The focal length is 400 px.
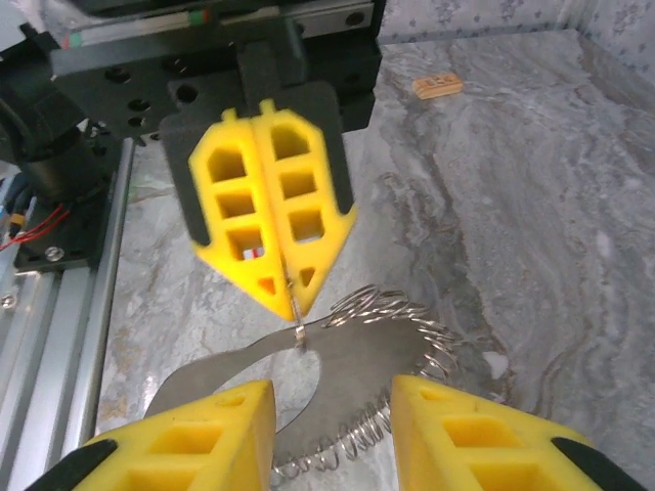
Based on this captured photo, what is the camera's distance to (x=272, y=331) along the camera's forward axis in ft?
1.043

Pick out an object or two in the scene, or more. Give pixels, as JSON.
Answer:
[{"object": "keyring", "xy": [299, 333]}]

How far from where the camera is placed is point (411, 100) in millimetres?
531

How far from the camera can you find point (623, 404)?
0.934 ft

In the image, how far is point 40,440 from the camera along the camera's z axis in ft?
0.877

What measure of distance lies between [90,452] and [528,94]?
24.55 inches

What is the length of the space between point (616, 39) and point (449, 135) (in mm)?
416

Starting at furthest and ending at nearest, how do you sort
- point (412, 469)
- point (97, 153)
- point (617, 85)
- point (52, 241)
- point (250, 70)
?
1. point (617, 85)
2. point (97, 153)
3. point (52, 241)
4. point (250, 70)
5. point (412, 469)

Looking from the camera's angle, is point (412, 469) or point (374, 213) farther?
point (374, 213)

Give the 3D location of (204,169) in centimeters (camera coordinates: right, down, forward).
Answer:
(-3.5, -2.2, 11.2)

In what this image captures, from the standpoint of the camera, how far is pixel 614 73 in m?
0.587

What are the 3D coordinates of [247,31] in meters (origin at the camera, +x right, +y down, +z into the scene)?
(-0.023, -0.061, 0.113)

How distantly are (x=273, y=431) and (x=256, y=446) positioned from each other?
0.020m

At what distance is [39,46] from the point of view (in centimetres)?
30.4

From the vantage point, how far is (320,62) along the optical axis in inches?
5.49

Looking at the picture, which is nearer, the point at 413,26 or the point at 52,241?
the point at 52,241

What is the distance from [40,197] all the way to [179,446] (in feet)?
1.333

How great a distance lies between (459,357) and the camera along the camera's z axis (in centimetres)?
30.6
